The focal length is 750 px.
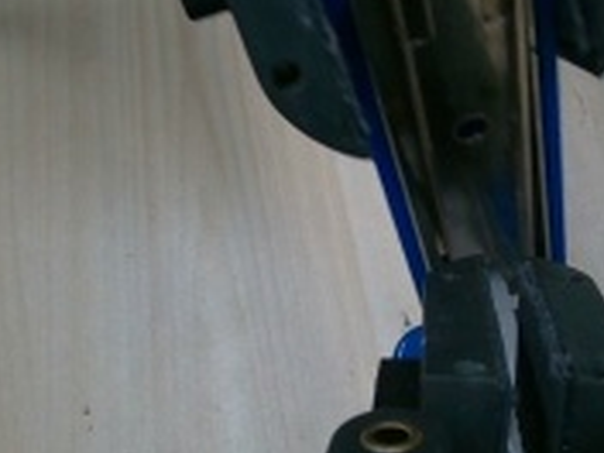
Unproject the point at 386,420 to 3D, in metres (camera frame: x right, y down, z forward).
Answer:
(0.008, 0.018, 0.070)

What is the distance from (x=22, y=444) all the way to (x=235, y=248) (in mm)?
72

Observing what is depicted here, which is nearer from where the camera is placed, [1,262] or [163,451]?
[163,451]

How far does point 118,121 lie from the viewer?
24.2 centimetres

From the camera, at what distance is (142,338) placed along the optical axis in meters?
0.206

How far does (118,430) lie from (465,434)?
0.142m

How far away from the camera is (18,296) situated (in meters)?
0.221

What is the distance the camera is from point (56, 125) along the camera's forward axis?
0.812 feet

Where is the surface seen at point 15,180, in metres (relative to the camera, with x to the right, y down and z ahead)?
(-0.083, -0.013, 0.241)

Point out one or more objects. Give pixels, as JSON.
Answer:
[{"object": "blue stapler", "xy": [458, 84]}]

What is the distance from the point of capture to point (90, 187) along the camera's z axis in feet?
0.765

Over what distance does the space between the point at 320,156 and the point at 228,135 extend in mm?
30

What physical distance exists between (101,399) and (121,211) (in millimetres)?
55

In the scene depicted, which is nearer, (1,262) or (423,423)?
(423,423)

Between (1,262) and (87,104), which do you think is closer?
(1,262)

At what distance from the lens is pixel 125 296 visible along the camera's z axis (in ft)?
0.699

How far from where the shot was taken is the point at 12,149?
24.7 cm

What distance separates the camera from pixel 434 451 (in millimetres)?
65
